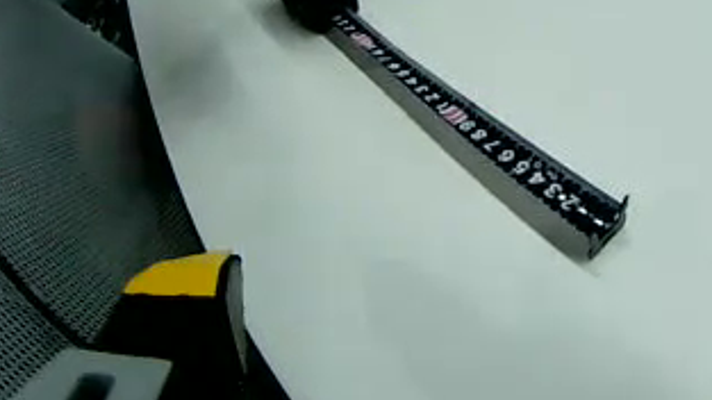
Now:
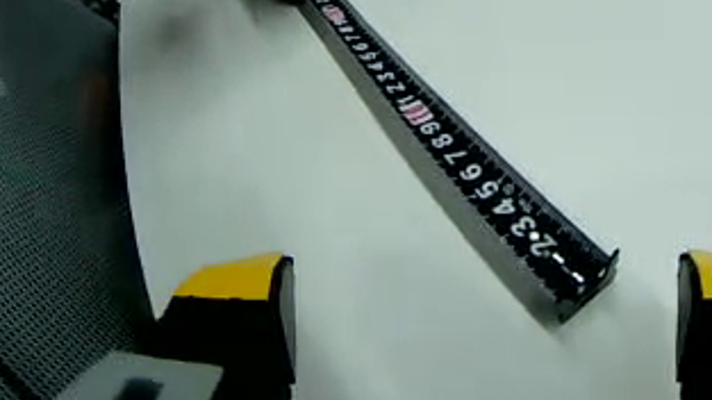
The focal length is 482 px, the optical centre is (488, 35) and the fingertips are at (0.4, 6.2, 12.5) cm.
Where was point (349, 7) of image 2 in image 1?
[375, 34]
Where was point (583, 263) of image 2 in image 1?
[601, 211]
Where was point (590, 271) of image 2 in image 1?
[607, 216]
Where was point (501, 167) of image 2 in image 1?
[529, 149]
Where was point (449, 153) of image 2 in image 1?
[486, 143]
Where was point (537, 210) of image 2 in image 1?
[562, 177]
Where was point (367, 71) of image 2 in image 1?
[405, 85]
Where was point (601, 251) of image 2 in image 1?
[614, 200]
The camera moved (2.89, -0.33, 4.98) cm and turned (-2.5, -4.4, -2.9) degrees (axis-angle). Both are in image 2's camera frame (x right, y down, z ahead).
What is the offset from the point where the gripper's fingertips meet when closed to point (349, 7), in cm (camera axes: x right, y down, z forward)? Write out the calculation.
Match in image 1: (375, 34)
Lens distortion: small
Corrected for the turn = (375, 34) rotated by (2.5, 4.4, 2.9) degrees = (414, 8)
Shift in x = 414 - 349 = 65 px
Pixels from centre = 414 - 488 = -74 px
Depth = (focal length * move right - pixels from centre * move ahead) / shift = (482 * 2.89 - (-74) * 4.98) / 65 = (1392.98 - (-368.52)) / 65 = 1761.5 / 65 = 27.1 cm
Right of the camera ≈ -8.1 cm
Down from the camera ≈ -1.6 cm
Offset = (right, down, depth) - fingertips = (-8.1, -1.6, 27.1) - (0.4, 6.2, 12.5) = (-8.5, -7.8, 14.6) cm
Between the fingers? no
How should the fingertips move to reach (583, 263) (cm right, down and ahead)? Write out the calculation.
Match in image 1: (601, 211)
Lens distortion: too large to triangulate
Depth by eye ≈ 13.5 cm
Right of the camera ≈ 3.0 cm
Down from the camera ≈ 7.1 cm
Offset = (right, down, depth) - fingertips = (3.0, 7.1, 13.5) - (0.4, 6.2, 12.5) = (2.6, 0.9, 1.0) cm
Between the fingers? maybe
